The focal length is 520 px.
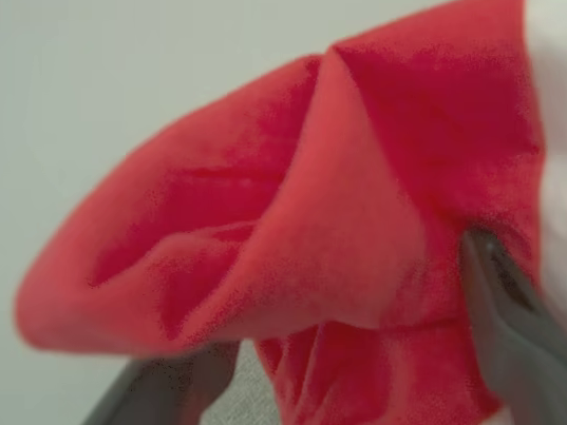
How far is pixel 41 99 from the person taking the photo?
248mm

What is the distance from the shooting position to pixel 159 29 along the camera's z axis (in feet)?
0.809

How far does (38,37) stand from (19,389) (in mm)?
219

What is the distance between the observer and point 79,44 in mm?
240

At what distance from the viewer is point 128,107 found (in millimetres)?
262

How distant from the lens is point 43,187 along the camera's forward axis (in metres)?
0.271

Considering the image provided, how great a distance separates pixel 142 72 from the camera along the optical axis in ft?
0.839

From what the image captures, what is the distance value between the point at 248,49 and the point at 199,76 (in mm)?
28

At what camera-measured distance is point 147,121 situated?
0.269 metres

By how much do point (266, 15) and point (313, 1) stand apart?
2.4cm

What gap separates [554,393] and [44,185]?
0.256 meters

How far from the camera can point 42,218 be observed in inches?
11.01

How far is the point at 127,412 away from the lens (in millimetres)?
72

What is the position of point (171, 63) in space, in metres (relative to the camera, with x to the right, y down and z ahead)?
(-0.052, -0.070, 0.257)

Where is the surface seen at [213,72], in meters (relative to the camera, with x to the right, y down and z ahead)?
(-0.033, -0.069, 0.266)

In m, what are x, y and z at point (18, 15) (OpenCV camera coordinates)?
(-0.107, -0.080, 0.226)

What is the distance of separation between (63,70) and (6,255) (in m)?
0.105
